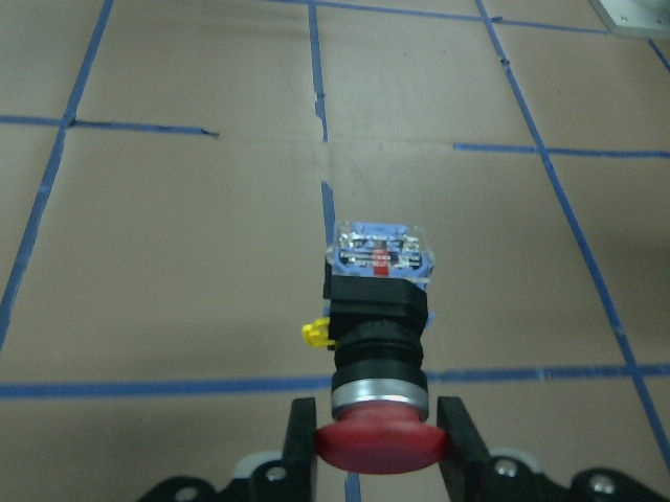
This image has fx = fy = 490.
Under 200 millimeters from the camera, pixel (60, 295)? No
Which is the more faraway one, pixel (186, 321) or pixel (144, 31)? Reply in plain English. Of pixel (186, 321) and pixel (144, 31), the camera is farther from pixel (144, 31).
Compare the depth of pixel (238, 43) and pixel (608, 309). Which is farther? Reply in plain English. Given pixel (238, 43) and pixel (608, 309), the farther one from the lens is pixel (238, 43).
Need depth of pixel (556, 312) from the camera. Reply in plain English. Along the camera's viewing axis, pixel (556, 312) is 411 millimeters out.
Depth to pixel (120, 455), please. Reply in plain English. The scene depth at pixel (120, 455) is 304 millimeters.
